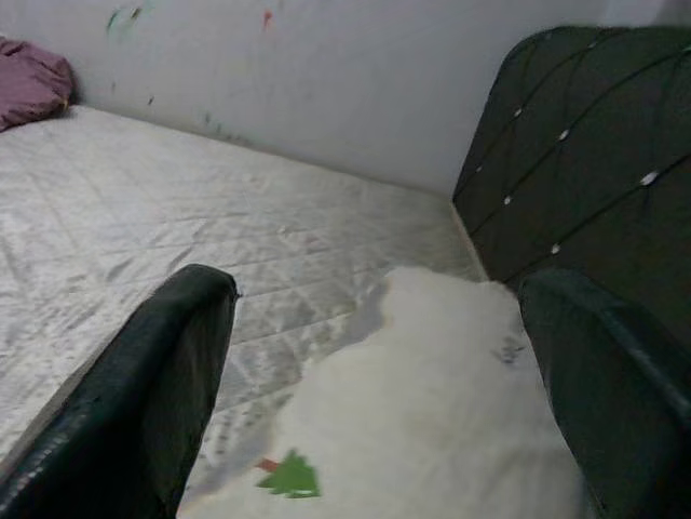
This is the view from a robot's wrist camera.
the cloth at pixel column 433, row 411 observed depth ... 40.5 cm.
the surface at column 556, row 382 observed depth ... 9.0 cm.
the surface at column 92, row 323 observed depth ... 58.7 cm.
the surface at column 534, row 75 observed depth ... 98.5 cm.
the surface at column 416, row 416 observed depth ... 39.8 cm.
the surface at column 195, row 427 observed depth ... 8.0 cm.
